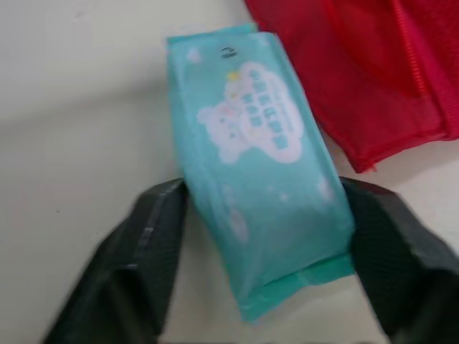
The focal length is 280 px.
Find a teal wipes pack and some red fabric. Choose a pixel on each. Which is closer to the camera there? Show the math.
Teal wipes pack: pixel (267, 191), depth ~ 8.1 cm
Red fabric: pixel (354, 98), depth ~ 10.4 cm
Compare the depths: 8.1 < 10.4
Closer to the camera: teal wipes pack
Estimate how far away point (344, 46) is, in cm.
11.0
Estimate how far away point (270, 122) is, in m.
0.090
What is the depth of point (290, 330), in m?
0.084
